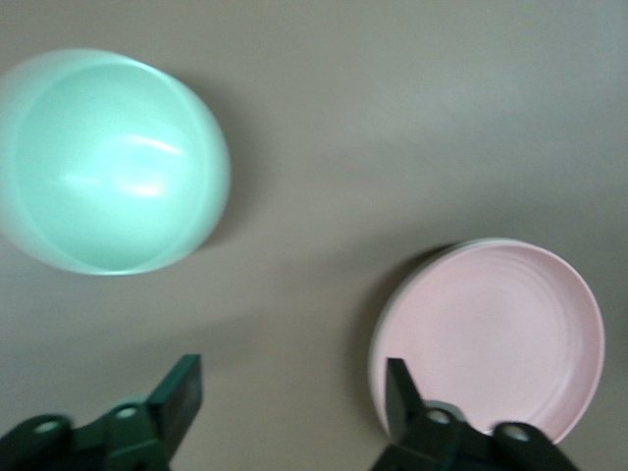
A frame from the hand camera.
I need to know which of the spot at pixel (60,430) and the spot at pixel (215,267) is farther from the camera. The spot at pixel (215,267).
Estimate how far the spot at pixel (60,430) lies from the spot at pixel (19,73) in the physical scene. About 10.5 in.
For this image, determine the depth of the spot at pixel (524,289). About 12.3 in.
